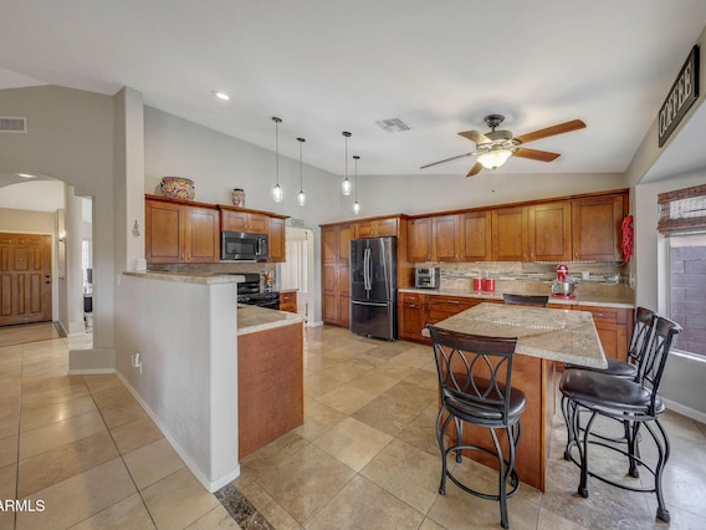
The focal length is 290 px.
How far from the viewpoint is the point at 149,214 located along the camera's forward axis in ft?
11.7

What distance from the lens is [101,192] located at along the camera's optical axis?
3.53m

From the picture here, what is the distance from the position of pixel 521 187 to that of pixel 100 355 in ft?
20.4

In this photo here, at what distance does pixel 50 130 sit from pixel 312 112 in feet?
10.1

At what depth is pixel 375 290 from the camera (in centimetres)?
510

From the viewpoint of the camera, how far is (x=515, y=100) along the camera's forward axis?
255 centimetres

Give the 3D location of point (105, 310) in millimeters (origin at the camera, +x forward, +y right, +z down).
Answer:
(3550, -3059, 563)

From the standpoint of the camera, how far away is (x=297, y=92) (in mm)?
2955

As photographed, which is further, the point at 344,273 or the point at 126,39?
the point at 344,273

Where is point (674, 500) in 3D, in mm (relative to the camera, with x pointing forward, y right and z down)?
(1641, 1829, 1343)

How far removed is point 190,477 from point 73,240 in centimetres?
589

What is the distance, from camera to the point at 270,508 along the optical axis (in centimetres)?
160

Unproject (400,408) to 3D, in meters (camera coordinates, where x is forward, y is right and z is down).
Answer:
(2.66, 0.44, 1.33)

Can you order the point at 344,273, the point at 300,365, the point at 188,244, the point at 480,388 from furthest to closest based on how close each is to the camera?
1. the point at 344,273
2. the point at 188,244
3. the point at 300,365
4. the point at 480,388

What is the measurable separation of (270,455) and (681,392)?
3.63m

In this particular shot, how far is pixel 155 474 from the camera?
1.85 metres

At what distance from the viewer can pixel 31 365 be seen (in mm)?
3779

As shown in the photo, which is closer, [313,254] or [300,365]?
[300,365]

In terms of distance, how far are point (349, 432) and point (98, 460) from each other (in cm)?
174

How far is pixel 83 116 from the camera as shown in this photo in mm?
3494

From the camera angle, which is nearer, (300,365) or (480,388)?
(480,388)

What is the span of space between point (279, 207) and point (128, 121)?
99.5 inches

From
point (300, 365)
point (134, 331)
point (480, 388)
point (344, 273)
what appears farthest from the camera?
point (344, 273)
